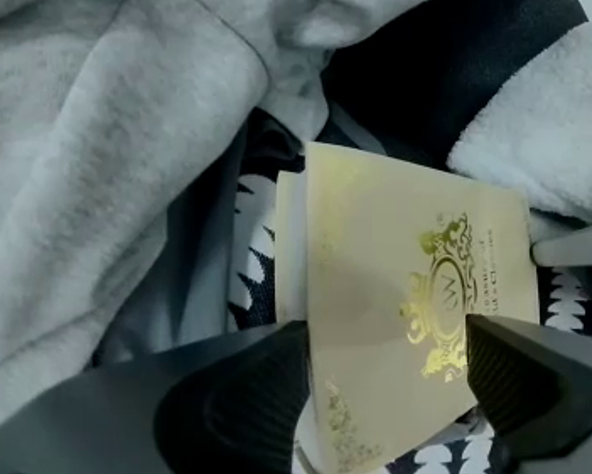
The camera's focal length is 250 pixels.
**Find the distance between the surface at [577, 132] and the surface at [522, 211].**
9.4 centimeters.

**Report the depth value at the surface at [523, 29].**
12.3 centimeters.

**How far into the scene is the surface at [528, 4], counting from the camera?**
10.6 centimeters.

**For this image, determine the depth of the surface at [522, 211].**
16.6 centimeters.

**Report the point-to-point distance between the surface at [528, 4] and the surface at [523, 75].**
7.4 centimeters.

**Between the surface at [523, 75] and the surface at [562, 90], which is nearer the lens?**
The surface at [562, 90].

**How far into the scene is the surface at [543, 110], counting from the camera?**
13.8 centimeters.

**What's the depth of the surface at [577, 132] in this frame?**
11.9 centimeters.

